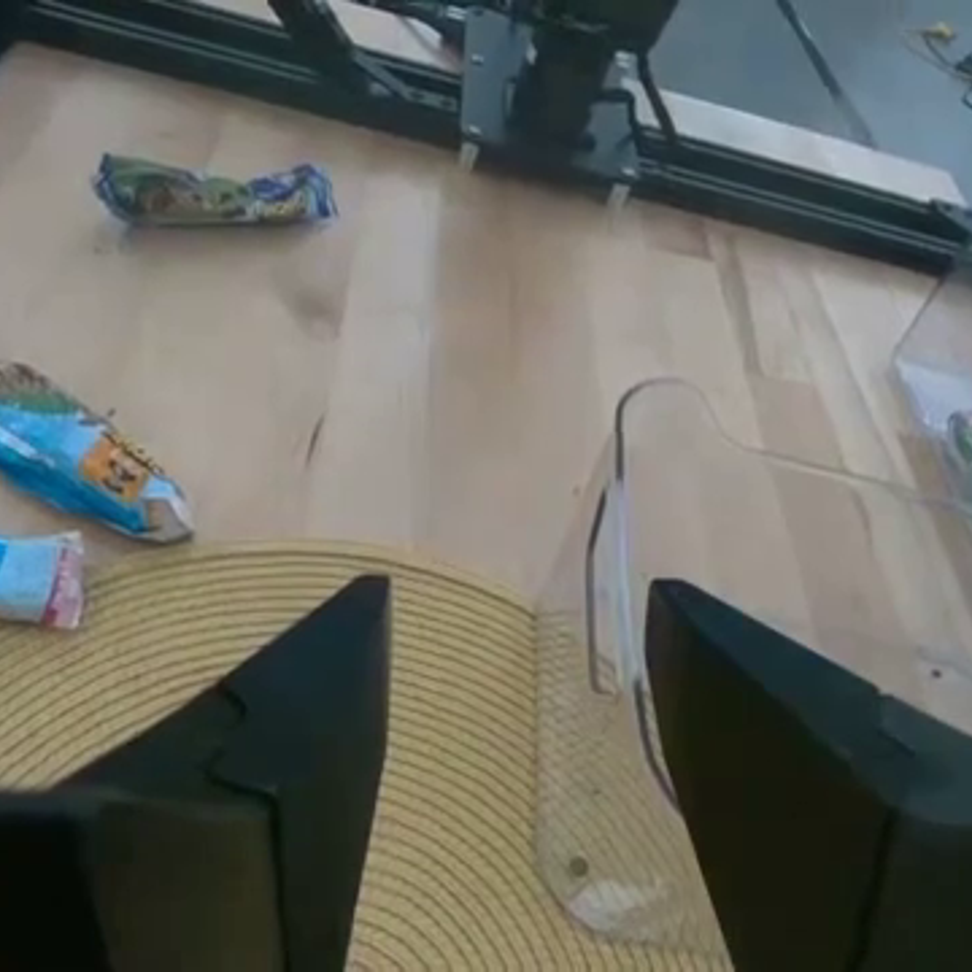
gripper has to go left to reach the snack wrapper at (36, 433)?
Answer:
yes
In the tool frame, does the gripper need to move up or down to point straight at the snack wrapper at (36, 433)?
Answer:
down
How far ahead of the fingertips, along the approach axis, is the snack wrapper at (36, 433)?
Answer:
8.8 in
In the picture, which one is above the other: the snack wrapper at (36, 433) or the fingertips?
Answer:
the snack wrapper at (36, 433)
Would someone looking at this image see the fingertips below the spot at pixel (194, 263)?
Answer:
yes
